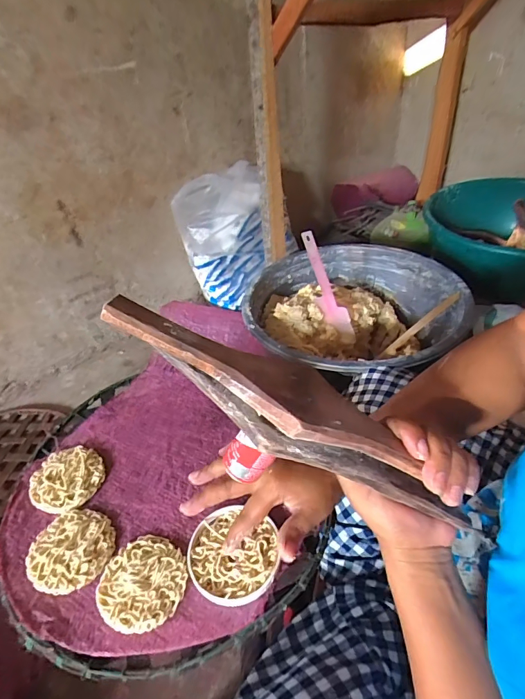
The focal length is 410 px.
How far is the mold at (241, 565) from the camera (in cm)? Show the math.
Edge pixels: (233, 505), (233, 607)
Actual span ≈ 9.7 cm
Span in pixels = 607 - 505 = 102 px
Distance from the camera = focal length * actual span / span in pixels = 410 * 9.7 / 102 = 39.0 cm
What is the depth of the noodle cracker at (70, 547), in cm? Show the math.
Edge pixels: (28, 551), (114, 551)
Actual span ≈ 8.6 cm
Span in pixels = 114 - 28 = 86 px
Distance from the camera = focal length * actual span / span in pixels = 410 * 8.6 / 86 = 41.0 cm
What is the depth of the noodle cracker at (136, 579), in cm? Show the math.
Edge pixels: (141, 536), (141, 634)
Actual span ≈ 9.0 cm
Span in pixels = 634 - 536 = 98 px
Distance from the camera = focal length * actual span / span in pixels = 410 * 9.0 / 98 = 37.7 cm
